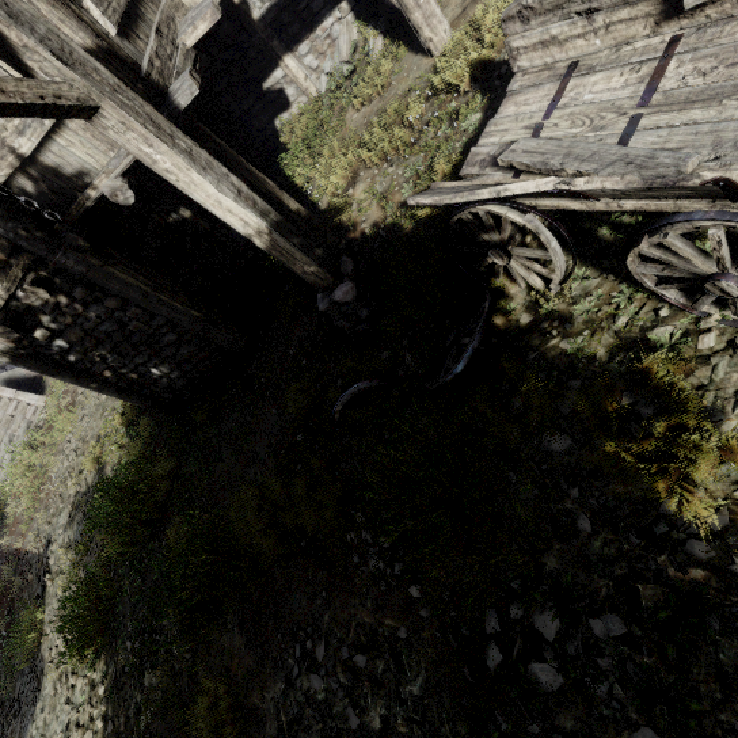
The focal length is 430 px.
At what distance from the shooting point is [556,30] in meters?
3.81

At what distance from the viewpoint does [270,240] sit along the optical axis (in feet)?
14.3

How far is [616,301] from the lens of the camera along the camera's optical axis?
375cm

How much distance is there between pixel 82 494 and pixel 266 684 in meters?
8.50

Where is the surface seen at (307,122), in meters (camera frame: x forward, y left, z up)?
(8.42, 1.20, 4.80)

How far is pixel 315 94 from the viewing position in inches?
342

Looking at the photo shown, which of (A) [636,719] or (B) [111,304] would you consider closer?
(A) [636,719]

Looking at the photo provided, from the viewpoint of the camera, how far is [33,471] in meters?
13.6

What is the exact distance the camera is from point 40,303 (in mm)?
6112

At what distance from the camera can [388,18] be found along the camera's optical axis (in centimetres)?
734

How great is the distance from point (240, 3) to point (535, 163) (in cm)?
686

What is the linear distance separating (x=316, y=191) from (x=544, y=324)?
15.4ft

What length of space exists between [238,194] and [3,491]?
16209mm

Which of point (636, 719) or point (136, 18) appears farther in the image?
point (136, 18)

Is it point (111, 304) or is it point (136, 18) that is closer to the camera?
point (136, 18)

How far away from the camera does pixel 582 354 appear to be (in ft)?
12.5

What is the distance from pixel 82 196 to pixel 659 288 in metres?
5.84

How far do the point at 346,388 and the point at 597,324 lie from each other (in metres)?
2.90

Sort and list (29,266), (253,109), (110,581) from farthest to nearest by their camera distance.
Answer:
(253,109), (110,581), (29,266)

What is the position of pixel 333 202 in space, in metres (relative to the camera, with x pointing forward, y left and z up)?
(6.98, 0.58, 2.68)

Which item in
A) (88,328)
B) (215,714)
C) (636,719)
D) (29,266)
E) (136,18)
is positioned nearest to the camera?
(636,719)

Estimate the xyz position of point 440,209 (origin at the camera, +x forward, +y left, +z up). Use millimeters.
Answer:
(5165, -846, 1900)

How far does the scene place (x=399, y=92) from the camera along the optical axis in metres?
6.70
